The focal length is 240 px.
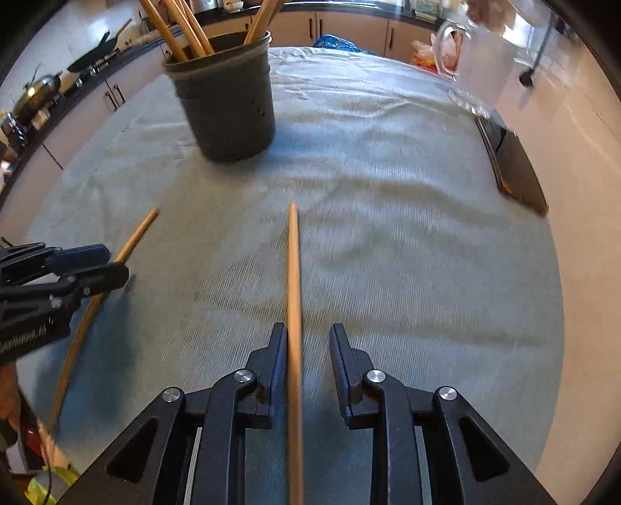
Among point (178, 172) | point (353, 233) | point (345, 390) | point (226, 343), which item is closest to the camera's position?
point (345, 390)

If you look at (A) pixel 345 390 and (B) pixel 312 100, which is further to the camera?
(B) pixel 312 100

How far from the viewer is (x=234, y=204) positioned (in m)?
0.166

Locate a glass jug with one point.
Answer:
[481, 66]

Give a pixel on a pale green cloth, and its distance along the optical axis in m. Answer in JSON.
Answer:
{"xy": [408, 233], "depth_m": 0.154}

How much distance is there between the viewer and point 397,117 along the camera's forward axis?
21.2 centimetres

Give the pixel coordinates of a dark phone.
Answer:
(512, 167)

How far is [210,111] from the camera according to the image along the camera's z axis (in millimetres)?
134

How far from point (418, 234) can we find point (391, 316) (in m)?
0.063

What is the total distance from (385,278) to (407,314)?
2.6 centimetres

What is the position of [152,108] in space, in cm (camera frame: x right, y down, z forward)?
(-24.1, -25.0, 25.2)

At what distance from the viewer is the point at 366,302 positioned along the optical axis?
5.35 inches

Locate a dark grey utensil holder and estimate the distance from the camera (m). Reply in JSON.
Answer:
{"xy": [229, 109], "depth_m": 0.136}

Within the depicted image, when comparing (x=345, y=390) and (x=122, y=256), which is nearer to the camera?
(x=345, y=390)

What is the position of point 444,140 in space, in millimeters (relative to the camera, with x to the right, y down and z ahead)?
(149, -138, 199)

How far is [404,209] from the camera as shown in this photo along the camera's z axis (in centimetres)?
16.1

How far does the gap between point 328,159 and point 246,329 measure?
5.74 inches

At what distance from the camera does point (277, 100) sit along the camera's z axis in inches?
8.89

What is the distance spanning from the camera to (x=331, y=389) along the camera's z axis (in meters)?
0.117

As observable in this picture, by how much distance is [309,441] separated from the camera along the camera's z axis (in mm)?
105

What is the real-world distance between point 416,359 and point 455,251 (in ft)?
0.271
